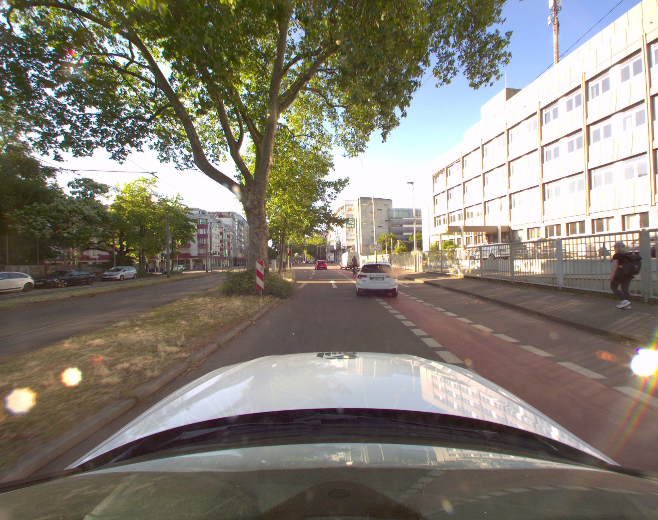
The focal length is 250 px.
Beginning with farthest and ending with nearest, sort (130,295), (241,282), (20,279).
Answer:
(20,279) > (130,295) > (241,282)

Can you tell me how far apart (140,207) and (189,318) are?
3615cm

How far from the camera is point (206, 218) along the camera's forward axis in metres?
70.5

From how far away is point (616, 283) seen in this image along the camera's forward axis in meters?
6.37

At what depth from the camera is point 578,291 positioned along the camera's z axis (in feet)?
27.2

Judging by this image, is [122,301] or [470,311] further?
[122,301]

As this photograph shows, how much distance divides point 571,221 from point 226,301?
120 ft

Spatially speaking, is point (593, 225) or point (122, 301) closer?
point (122, 301)

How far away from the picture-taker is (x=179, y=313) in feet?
21.4

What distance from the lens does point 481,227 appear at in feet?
114

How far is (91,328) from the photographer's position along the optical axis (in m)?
6.17

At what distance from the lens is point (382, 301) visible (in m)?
9.12

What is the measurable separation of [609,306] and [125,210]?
141 feet

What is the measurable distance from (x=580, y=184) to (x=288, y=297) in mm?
41132

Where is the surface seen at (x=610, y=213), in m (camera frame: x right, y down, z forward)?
(27.40, -4.36, 24.38)

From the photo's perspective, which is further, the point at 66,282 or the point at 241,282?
the point at 66,282

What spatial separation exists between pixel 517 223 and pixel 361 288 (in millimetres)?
35280

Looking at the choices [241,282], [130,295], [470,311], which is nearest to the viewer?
[470,311]

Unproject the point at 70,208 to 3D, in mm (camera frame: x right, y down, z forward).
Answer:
(-26273, -4940, 24601)

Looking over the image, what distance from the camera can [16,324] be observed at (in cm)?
697

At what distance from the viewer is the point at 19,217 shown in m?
21.8

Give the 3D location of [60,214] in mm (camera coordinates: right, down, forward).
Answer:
(-26412, -4229, 23833)

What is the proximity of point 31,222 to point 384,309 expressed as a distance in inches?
1274
